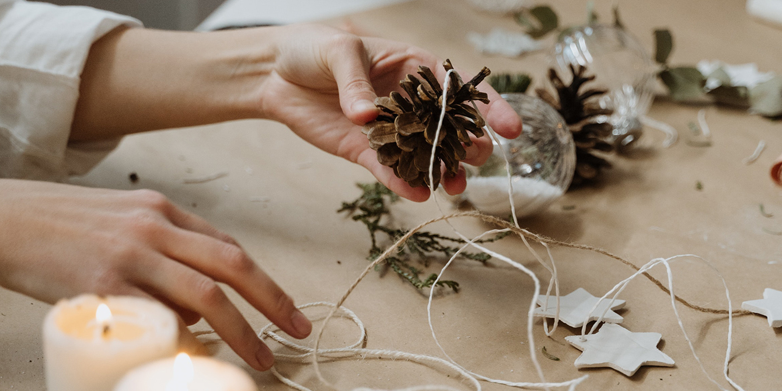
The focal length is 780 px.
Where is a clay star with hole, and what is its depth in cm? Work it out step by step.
Location: (619, 349)
Opposite edges: (565, 338), (673, 360)
Span in pixels = sqrt((673 - 565)**2 + (360 - 338)**2) = 110 px
Physical span ~ 5.6 cm
Depth = focal length * physical span / span in pixels = 780 * 5.6 / 110 = 39.7 cm
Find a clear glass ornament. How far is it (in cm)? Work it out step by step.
Location: (611, 74)
Opposite edges: (583, 25), (639, 135)
Span in pixels = sqrt((639 - 583)**2 + (135 - 25)**2) = 123 px
Physical span ~ 9.8 cm
Depth = focal length * physical span / span in pixels = 780 * 9.8 / 123 = 62.1 cm
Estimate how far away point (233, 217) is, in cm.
51.7
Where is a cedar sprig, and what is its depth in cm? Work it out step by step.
Location: (414, 245)
Opposite edges: (343, 202), (484, 264)
Span in pixels = sqrt((484 - 343)**2 + (264 - 202)**2) = 154 px
Physical span ~ 9.5 cm
Depth = focal length * physical span / span in pixels = 780 * 9.5 / 154 = 48.1 cm
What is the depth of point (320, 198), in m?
0.54
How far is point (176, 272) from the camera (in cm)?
35.2
